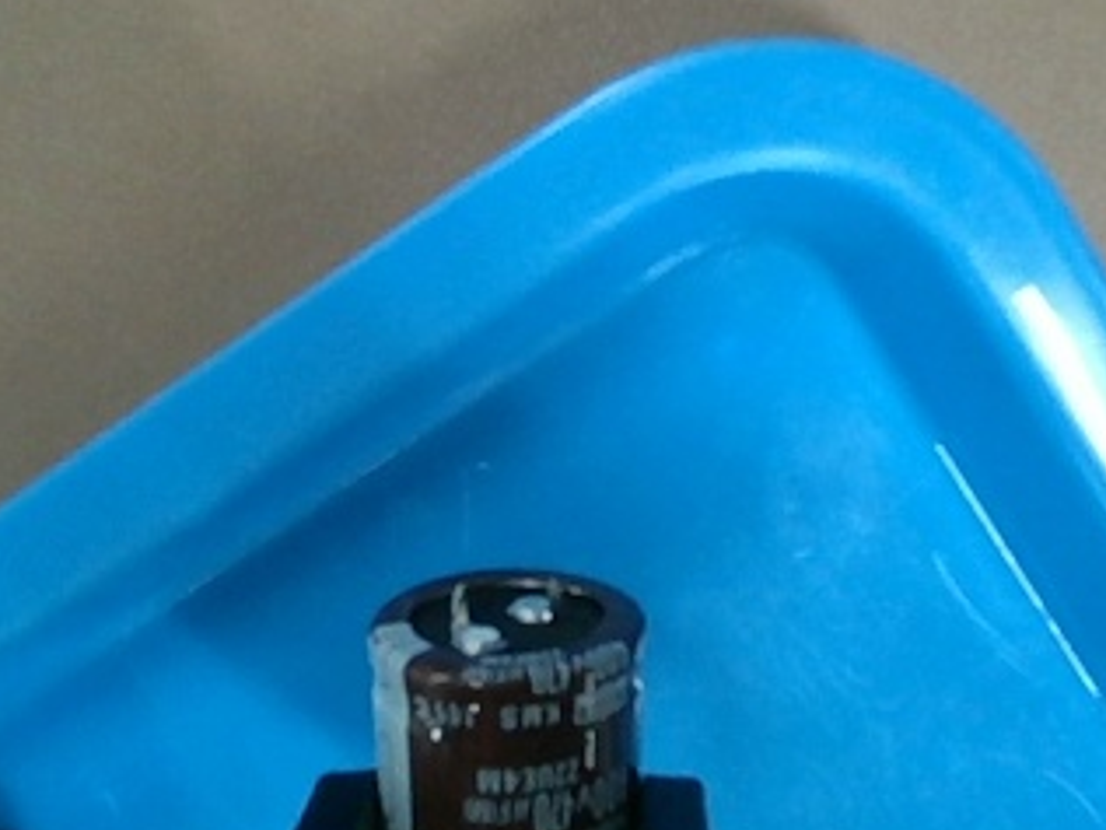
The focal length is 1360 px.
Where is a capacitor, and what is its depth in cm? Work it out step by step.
Pixel: (502, 800)
Endpoints: (383, 814), (635, 814)
Apparent size = 635 − 383 = 252 px
Physical size ≈ 2.7 cm
Depth = focal length × physical size / apparent size = 1360 × 2.7 / 252 = 14.6 cm
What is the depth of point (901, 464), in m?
0.18
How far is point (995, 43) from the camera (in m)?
0.17
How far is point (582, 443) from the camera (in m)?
0.18
